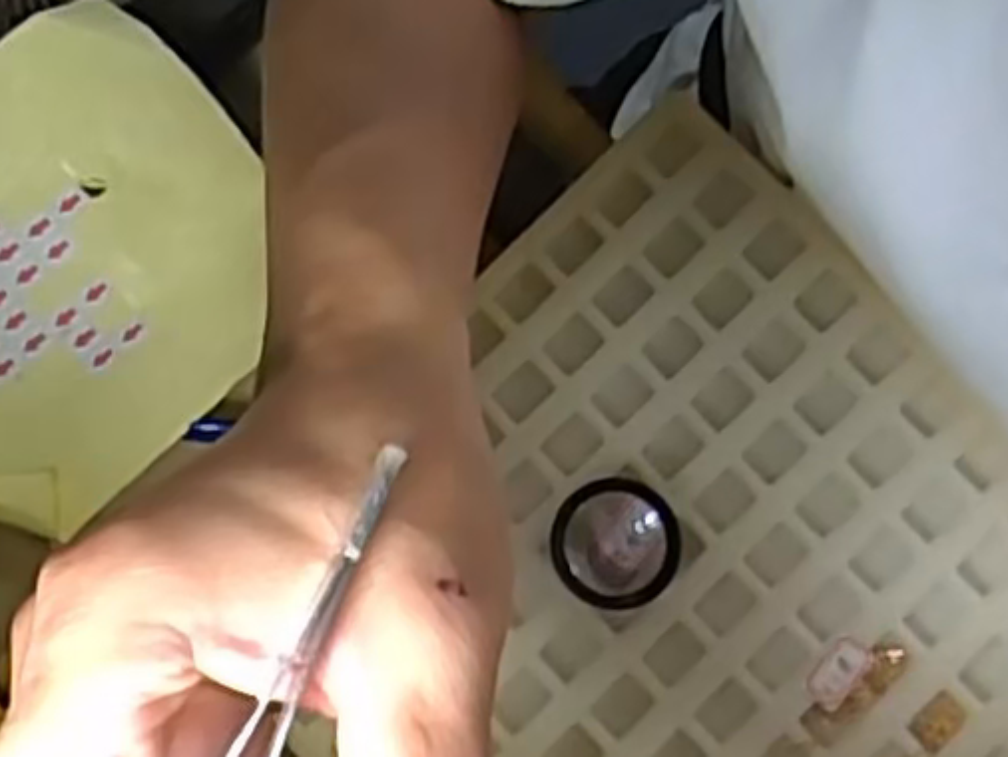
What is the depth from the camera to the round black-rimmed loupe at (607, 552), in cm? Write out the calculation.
Edge pixels: (615, 476), (615, 611)
Physical size across the line of sight ≈ 4.5 cm
Size in pixels = 611 − 476 = 135 px
Focal length ≈ 1340 px
Depth = focal length × physical size ÷ size in pixels = 1340 × 4.5 ÷ 135 = 44.7 cm
